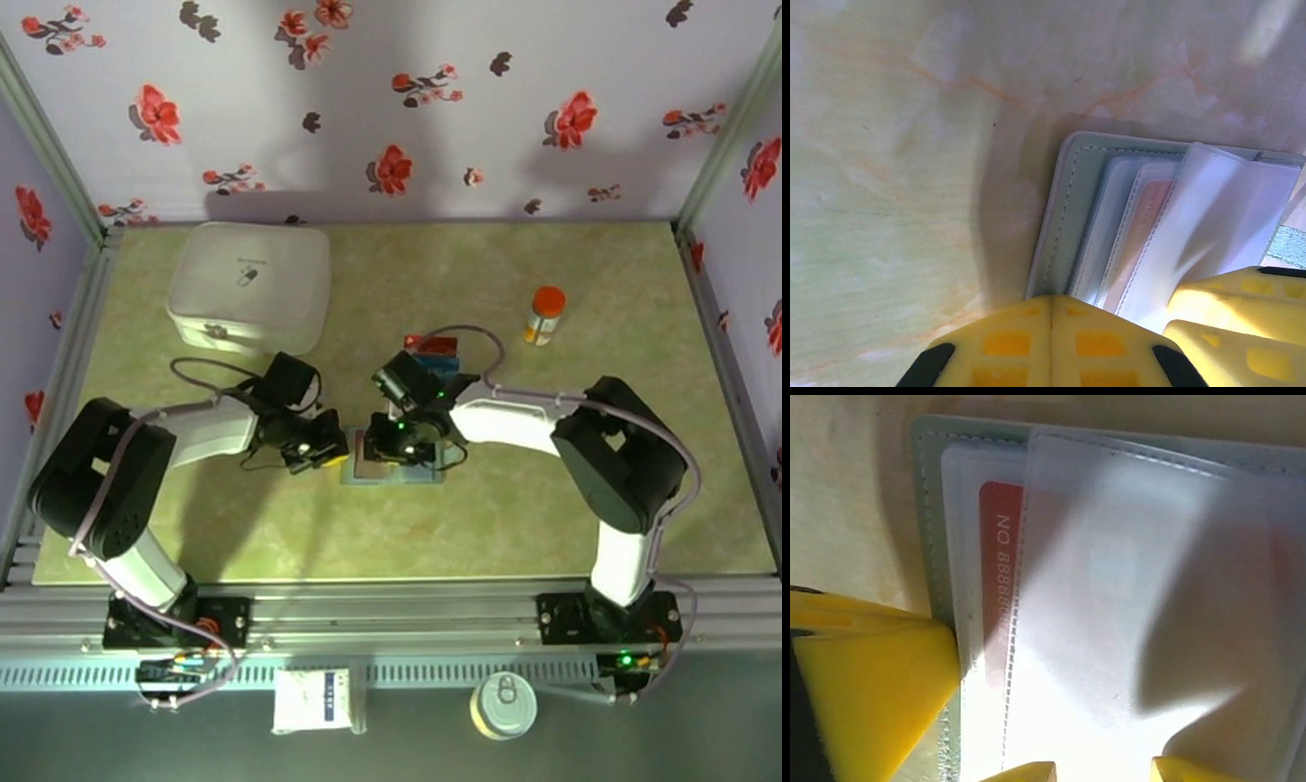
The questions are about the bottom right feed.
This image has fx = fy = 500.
pixel (1087, 588) to pixel (1066, 434) dist (cm): 3
range to pixel (964, 632) (cm): 12
estimated depth of pixel (1087, 588) (cm): 9
distance pixel (966, 538) to pixel (1248, 423) (cm): 6
more remote of pixel (950, 545) and pixel (1248, 423): pixel (950, 545)
camera range to pixel (966, 538) (cm): 11
